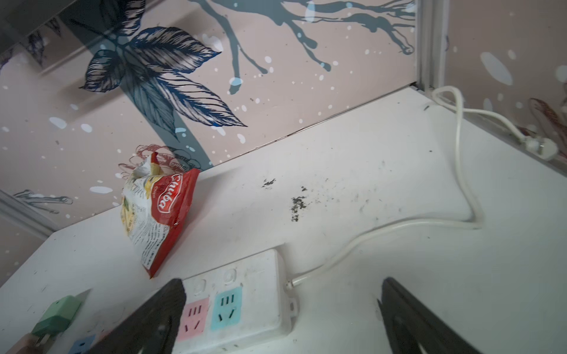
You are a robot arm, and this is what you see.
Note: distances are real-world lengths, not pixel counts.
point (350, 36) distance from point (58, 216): 101.6 cm.
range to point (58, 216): 67.0 cm.
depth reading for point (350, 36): 41.4 cm.
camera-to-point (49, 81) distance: 44.8 cm.
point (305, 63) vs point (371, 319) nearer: Point (371, 319).
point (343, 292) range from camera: 20.7 cm.
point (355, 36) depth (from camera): 41.4 cm.
